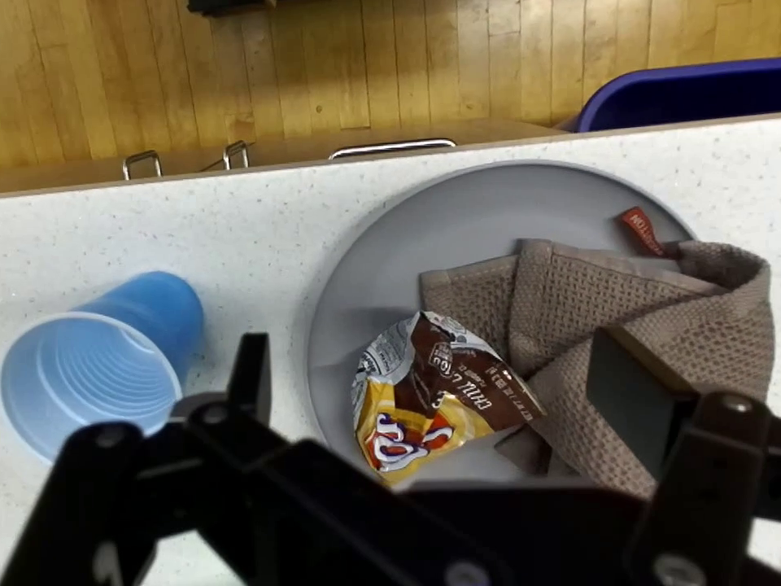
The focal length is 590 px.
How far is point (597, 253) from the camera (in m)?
0.35
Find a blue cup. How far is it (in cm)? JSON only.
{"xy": [163, 309], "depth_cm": 33.0}
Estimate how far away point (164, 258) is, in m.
0.39
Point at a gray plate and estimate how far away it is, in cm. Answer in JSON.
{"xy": [484, 212], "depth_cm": 36.1}
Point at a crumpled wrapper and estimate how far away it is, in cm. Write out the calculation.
Pixel: (443, 391)
Opposite edges: (354, 425), (498, 354)
Size in the image = √((498 - 354)² + (425 - 354)²) = 161 px
Physical size ≈ 9.6 cm
Depth = focal length × physical size / size in the image = 590 × 9.6 / 161 = 35.2 cm
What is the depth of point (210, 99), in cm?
118.2
